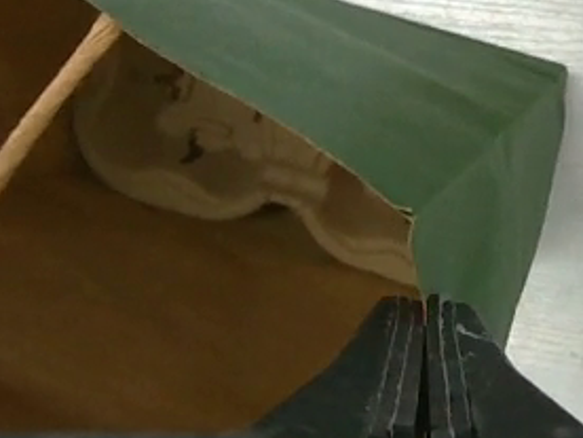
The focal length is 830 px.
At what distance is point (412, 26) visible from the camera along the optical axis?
40.4cm

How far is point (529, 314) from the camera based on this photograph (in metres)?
0.41

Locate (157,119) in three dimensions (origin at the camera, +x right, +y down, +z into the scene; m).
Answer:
(-0.059, -0.046, 0.390)

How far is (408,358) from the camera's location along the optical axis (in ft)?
0.34

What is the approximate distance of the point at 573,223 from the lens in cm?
40.0

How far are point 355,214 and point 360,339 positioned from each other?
263mm

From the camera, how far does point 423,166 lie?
5.95 inches

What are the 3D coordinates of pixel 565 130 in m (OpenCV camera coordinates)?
(0.135, -0.044, 0.396)

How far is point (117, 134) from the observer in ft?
1.27

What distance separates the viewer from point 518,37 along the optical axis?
1.302ft

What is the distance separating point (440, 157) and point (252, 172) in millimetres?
230

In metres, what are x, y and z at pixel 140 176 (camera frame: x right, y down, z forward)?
(-0.066, -0.020, 0.386)

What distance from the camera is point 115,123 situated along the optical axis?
386mm

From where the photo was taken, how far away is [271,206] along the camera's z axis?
1.267 feet
